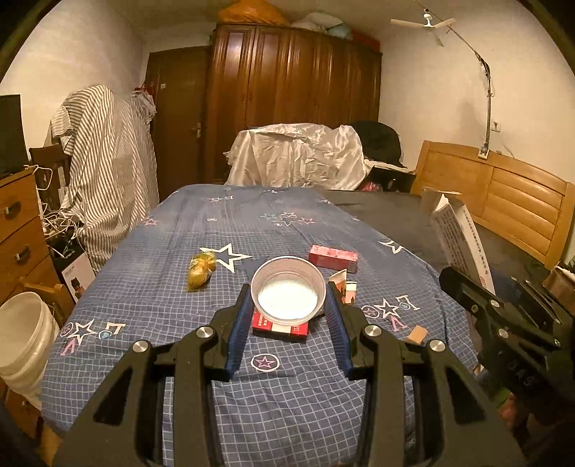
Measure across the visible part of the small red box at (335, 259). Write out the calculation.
Actual size ~ 12.6 cm
Opposite edges: (309, 254), (356, 263)
Size in the image = sqrt((356 - 309)**2 + (263 - 254)**2) = 48 px
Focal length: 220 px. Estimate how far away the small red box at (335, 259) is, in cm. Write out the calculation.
Distance = focal length * actual size / size in the image = 220 * 12.6 / 48 = 57.8 cm
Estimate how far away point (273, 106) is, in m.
1.886
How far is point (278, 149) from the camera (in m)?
1.607
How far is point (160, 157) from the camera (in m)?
2.180
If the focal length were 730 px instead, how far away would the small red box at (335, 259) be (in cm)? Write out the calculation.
Distance = focal length * actual size / size in the image = 730 * 12.6 / 48 = 191.6 cm
